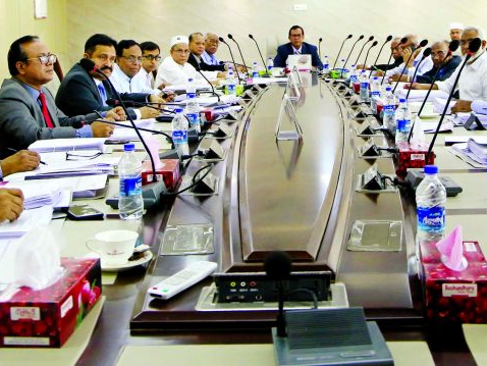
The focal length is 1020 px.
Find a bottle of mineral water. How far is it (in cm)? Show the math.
Position in the image: (130, 186)
Edge pixels: (129, 144), (130, 219)
Apparent span = √((130 - 129)² + (219 - 144)²) = 75 px
Actual span ≈ 23.1 cm
Depth = focal length · actual span / apparent span = 1020 · 23.1 / 75 = 314.2 cm
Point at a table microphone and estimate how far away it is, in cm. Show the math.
Position in the image: (451, 92)
Edge pixels: (426, 155), (476, 37)
Apparent span = √((476 - 426)² + (155 - 37)²) = 128 px
Actual span ≈ 41.9 cm
Depth = focal length · actual span / apparent span = 1020 · 41.9 / 128 = 333.9 cm
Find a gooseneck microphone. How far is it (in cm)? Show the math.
Position in the image: (127, 115)
Edge pixels: (88, 58), (156, 200)
Apparent span = √((156 - 88)² + (200 - 58)²) = 157 px
Actual span ≈ 54.4 cm
Depth = focal length · actual span / apparent span = 1020 · 54.4 / 157 = 353.4 cm
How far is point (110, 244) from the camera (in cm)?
267.2
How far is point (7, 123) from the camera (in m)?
4.602
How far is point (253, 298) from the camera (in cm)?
241.3
